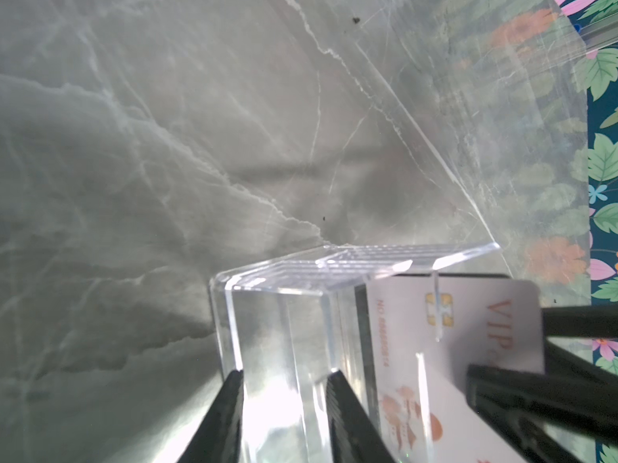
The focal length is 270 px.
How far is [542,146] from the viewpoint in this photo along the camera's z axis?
13.18 inches

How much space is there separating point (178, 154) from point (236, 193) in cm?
2.5

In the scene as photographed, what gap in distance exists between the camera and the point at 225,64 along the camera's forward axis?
105 millimetres

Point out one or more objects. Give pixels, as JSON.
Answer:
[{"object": "clear box", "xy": [283, 322]}]

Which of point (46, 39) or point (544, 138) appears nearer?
point (46, 39)

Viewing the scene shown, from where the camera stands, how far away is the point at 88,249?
0.078 m

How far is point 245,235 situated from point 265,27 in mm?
86

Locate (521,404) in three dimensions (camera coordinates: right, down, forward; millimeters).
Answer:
(67, 52, 90)

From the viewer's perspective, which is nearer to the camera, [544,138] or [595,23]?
[544,138]

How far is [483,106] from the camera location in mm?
243

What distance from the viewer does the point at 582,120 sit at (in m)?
0.451

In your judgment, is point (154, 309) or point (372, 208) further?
point (372, 208)

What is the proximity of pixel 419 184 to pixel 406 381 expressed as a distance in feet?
0.378

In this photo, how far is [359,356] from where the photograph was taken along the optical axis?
0.451ft

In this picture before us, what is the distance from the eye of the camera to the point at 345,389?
0.081m

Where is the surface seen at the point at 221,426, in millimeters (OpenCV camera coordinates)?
(-22, 47, 66)

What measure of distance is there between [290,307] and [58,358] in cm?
8.1

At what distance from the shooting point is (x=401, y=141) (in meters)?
0.173
